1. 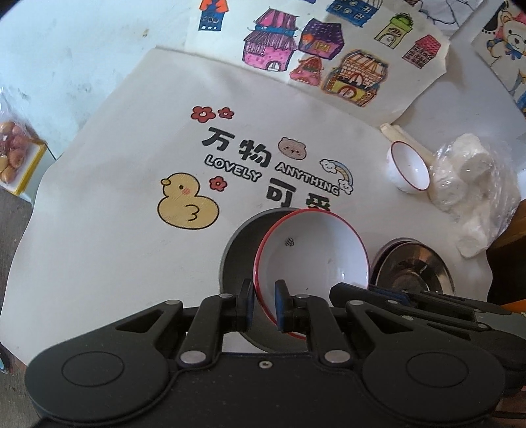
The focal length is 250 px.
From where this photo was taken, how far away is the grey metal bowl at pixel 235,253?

about 178 millimeters

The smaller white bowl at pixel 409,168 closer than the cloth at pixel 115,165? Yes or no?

no

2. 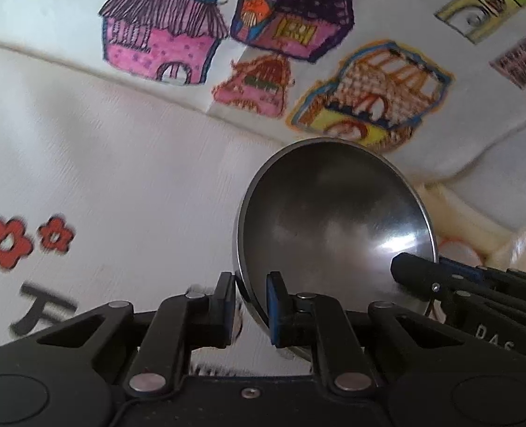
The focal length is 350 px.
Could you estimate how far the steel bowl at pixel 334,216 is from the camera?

about 186 millimeters

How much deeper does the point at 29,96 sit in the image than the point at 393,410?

about 137 millimeters

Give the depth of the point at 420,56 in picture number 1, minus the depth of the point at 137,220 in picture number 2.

42 millimeters

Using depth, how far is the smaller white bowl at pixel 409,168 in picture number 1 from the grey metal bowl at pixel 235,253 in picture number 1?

about 346 millimeters

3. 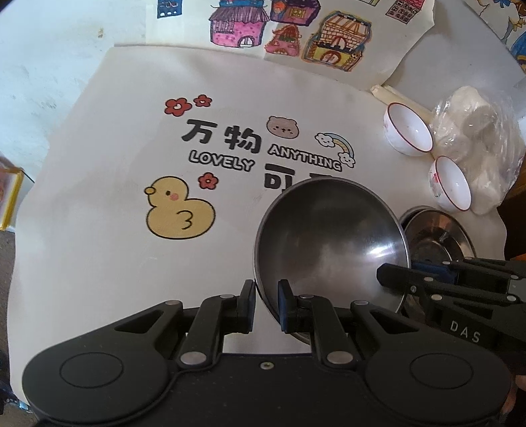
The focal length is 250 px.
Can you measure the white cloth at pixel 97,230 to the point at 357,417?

about 238 millimeters

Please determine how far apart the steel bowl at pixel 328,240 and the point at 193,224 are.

about 118 millimeters

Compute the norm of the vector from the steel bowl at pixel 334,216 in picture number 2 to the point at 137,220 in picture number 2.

about 113 millimeters

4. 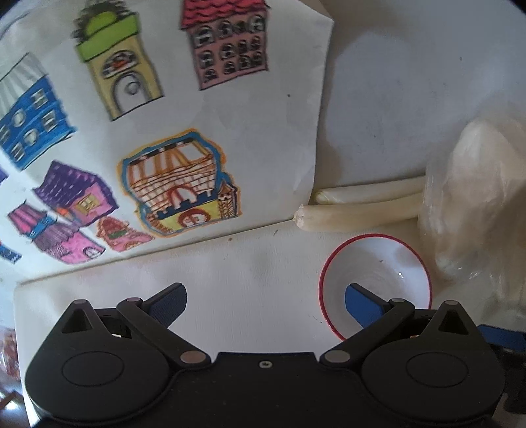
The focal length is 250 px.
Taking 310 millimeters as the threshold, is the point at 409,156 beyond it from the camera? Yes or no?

no

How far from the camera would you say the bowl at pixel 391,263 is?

about 182 millimeters

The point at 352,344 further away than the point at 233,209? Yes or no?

no

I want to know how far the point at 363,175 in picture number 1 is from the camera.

about 335 millimeters

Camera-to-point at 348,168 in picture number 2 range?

about 188 millimeters

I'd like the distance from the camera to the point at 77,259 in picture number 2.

about 176 millimeters

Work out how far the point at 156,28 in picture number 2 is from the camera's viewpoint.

about 181 millimeters

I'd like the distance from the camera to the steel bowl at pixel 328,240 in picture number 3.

about 184 millimeters

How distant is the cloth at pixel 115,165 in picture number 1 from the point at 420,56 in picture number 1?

about 435 millimeters

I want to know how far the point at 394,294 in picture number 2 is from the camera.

about 181 millimeters

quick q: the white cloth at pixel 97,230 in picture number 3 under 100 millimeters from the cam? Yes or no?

no

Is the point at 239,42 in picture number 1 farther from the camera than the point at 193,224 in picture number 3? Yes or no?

yes

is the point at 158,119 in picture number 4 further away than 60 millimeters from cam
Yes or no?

yes

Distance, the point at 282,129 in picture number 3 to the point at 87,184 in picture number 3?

about 224 millimeters

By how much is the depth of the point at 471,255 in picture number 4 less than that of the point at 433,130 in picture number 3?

183 millimeters

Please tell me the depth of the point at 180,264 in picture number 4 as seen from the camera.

about 219 millimeters

